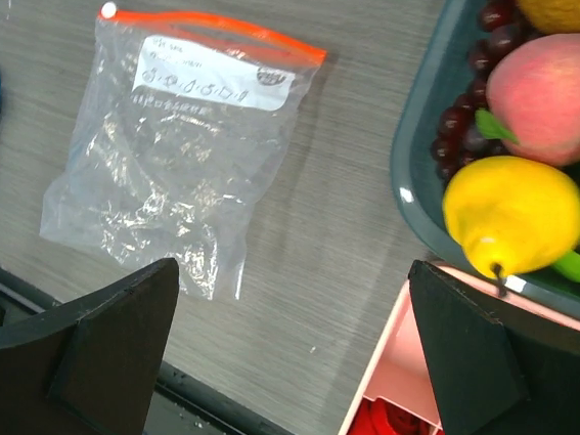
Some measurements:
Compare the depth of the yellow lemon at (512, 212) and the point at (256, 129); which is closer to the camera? the yellow lemon at (512, 212)
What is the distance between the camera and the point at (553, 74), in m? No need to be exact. 0.21 m
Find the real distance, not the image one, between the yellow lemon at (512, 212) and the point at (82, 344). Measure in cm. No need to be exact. 21 cm
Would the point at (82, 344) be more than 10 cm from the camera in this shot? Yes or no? no
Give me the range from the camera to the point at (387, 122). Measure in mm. 356 mm
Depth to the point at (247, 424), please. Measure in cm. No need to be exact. 45 cm
